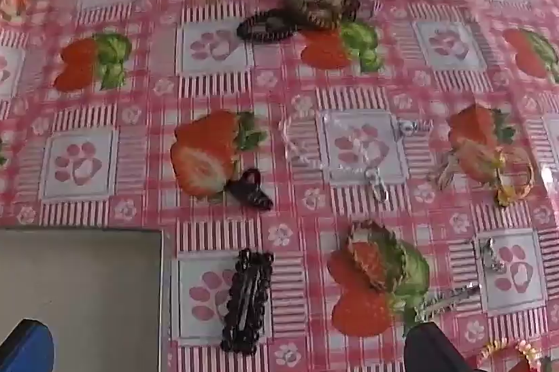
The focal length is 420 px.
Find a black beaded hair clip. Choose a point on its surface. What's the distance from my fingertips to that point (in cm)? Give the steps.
Where the fingertips would meet: at (225, 311), depth ≈ 13.1 cm
Black beaded hair clip: at (242, 328), depth ≈ 29.8 cm
Forward = object depth − fingertip depth = 29.8 − 13.1 = 16.7 cm
Right of the fingertips ≈ 1.2 cm
Down from the fingertips ≈ 5.8 cm
Total distance = √(forward² + right² + down²) = √(16.7² + 1.2² + 5.8²) = 17.7 cm
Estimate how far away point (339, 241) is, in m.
0.319
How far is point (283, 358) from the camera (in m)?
0.293
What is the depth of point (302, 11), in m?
0.378
